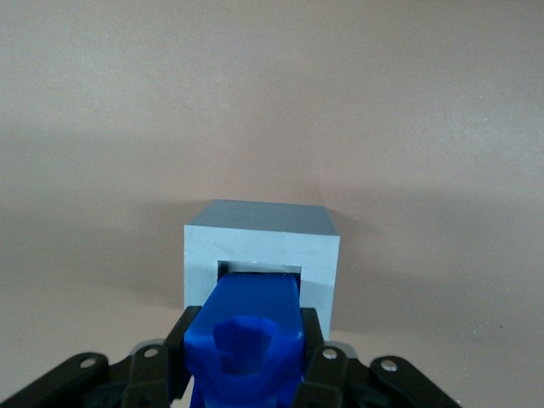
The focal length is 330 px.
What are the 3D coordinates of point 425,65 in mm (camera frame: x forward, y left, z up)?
(239, -110, 102)

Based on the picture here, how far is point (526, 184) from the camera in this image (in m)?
0.26

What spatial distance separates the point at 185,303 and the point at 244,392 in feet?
0.30

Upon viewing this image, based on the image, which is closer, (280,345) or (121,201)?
(280,345)

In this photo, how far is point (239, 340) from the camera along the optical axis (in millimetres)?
131

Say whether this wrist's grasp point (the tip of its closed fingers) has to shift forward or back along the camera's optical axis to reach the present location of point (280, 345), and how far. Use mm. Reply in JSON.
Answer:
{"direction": "back", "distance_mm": 34}

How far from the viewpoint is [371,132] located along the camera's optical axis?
249 millimetres

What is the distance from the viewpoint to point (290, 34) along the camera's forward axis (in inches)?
9.30

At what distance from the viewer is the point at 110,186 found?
0.26 m

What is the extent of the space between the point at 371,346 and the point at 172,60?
11.25 inches

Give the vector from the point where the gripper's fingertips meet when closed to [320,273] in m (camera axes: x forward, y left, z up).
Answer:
(0.035, -0.036, 0.014)

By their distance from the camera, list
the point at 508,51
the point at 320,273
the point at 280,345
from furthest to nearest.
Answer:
the point at 508,51, the point at 320,273, the point at 280,345

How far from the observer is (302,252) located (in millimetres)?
188

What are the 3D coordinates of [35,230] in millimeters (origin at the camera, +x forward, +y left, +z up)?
(271, 201, -22)

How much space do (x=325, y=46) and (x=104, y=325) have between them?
0.971 ft

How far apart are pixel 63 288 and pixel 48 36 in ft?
0.66

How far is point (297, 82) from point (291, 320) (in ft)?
0.58

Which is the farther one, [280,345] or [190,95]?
[190,95]

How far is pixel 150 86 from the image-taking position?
24.6cm

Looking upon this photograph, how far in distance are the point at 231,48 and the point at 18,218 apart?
8.77 inches

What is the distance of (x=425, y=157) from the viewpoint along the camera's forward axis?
9.94 inches

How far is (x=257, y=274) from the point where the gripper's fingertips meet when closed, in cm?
3.6

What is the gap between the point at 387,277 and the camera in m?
0.27

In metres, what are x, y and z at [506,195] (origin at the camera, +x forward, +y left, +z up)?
(0.257, -0.182, 0.007)

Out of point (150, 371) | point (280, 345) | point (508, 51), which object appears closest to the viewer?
point (150, 371)

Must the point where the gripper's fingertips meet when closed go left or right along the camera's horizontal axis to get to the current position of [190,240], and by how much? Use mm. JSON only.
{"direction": "left", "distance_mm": 39}
